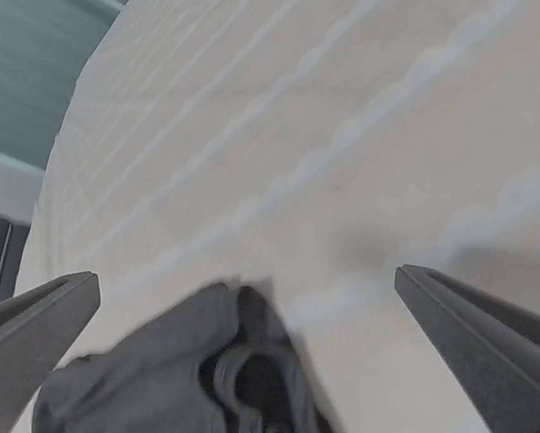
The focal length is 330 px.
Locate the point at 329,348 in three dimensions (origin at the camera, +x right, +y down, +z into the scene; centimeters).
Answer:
(2.9, 6.6, 16.5)

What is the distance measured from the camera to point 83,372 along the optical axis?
0.909ft

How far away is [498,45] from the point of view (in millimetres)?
124

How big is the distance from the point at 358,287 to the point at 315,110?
0.11 metres

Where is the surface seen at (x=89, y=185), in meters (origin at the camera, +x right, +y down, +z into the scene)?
(-0.314, -0.040, 0.525)

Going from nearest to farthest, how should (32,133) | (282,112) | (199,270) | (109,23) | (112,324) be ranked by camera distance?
1. (282,112)
2. (199,270)
3. (112,324)
4. (109,23)
5. (32,133)

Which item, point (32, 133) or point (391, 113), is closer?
point (391, 113)

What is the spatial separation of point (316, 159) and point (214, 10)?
0.29 m

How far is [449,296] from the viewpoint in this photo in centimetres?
8.1

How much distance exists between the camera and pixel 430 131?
0.15 metres

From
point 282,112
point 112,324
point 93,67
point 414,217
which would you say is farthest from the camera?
point 93,67

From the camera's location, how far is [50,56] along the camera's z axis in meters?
1.38

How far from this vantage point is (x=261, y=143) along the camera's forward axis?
0.765ft

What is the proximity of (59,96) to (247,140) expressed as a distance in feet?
6.45

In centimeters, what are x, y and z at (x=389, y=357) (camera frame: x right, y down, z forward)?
(5.2, 6.4, 14.3)

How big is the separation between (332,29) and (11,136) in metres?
2.44

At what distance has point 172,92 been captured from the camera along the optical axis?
0.37 metres

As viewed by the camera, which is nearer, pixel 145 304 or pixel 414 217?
pixel 414 217

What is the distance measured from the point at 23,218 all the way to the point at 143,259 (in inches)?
90.38

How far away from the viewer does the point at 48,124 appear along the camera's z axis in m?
1.80

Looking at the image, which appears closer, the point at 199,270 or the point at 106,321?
the point at 199,270

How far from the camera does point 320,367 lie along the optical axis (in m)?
0.17

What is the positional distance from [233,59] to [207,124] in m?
0.07
